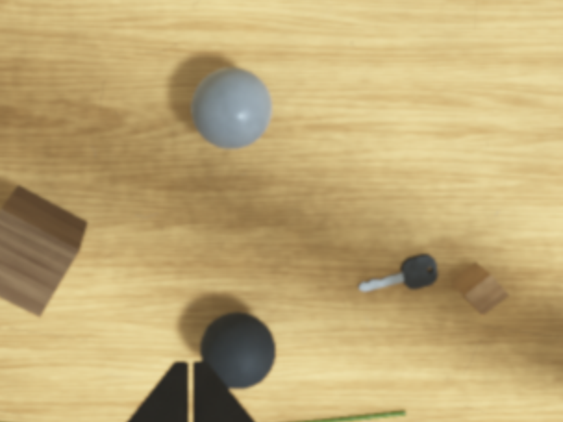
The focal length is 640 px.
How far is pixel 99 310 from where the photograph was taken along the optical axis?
1.168ft

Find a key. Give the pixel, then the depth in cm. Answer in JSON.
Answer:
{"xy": [408, 274], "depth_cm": 38.2}

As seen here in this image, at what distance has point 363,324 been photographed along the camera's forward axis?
391 millimetres

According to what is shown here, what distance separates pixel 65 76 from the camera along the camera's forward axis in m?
0.313

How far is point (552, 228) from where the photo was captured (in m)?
0.393

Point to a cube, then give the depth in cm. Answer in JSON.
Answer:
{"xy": [26, 250], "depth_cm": 29.4}

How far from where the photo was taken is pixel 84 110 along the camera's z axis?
32.0cm

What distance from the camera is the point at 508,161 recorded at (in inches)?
14.74

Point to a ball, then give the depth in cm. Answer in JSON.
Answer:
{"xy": [232, 108], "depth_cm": 29.5}

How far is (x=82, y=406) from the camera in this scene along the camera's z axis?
374mm

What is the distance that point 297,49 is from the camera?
33.2 cm
